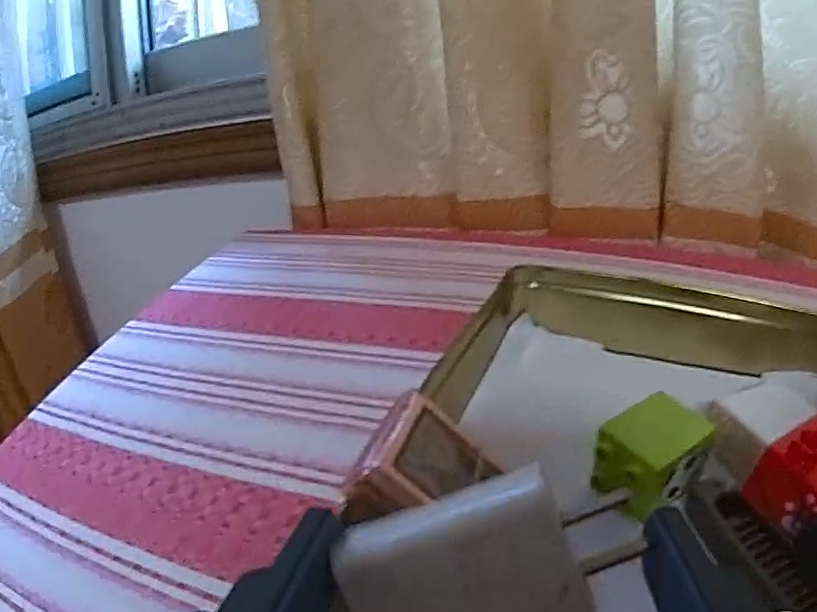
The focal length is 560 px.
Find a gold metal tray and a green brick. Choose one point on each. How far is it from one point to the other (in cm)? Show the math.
Gold metal tray: pixel (680, 301), depth ≈ 28.0 cm
Green brick: pixel (653, 450), depth ≈ 19.8 cm
Difference across the image ≈ 7.7 cm
Depth difference = 28.0 − 19.8 = 8.2 cm
Distance = √(difference across the image² + depth difference²) = √(7.7² + 8.2²) = 11.2 cm
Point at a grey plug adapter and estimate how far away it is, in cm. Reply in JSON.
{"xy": [470, 582], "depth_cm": 10.1}
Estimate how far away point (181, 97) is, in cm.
53.7
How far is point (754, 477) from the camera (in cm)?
13.4
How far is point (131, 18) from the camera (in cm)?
50.7
